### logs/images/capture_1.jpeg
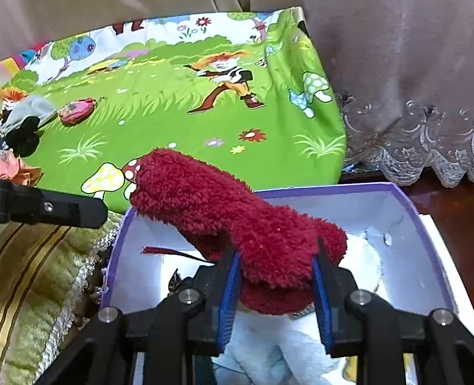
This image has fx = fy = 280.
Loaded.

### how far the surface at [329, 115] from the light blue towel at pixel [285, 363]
31.2 centimetres

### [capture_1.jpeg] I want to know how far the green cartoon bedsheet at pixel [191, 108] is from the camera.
41.7 centimetres

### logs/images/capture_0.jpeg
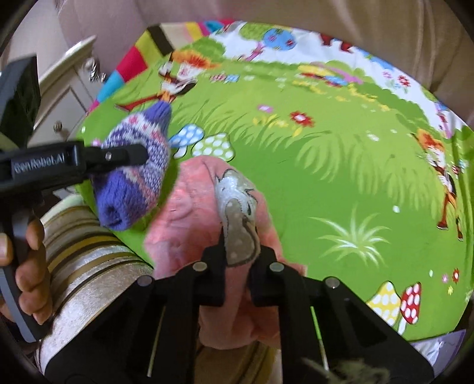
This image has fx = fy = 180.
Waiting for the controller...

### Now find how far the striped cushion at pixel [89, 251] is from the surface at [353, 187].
30.2 centimetres

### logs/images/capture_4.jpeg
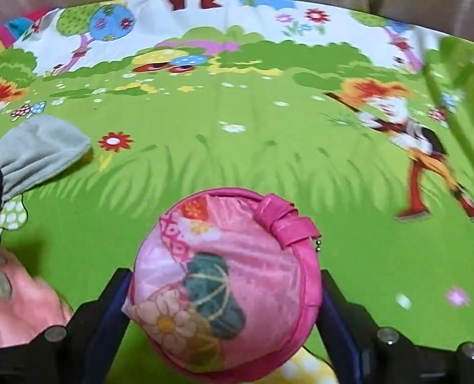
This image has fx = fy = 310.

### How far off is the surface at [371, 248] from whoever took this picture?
22.8 centimetres

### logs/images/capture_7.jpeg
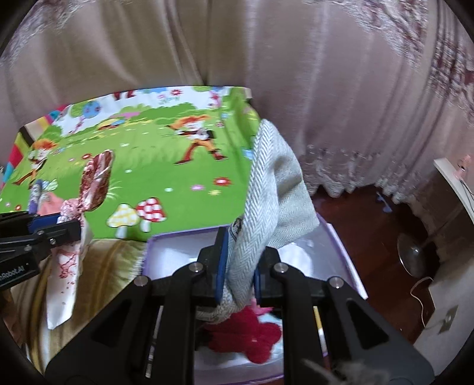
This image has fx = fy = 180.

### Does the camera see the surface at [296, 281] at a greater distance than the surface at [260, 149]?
No

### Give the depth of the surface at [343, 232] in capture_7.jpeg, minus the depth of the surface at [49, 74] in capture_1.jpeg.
39.2 centimetres

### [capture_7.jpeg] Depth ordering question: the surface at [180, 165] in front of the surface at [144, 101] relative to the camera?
Yes

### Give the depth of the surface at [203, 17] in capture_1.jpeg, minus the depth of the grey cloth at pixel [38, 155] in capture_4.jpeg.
39.7 centimetres

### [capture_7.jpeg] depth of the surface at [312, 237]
33.7 centimetres

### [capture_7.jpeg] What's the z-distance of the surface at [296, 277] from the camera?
6.7 centimetres

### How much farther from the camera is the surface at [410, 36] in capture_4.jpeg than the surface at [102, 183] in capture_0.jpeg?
35.2 centimetres

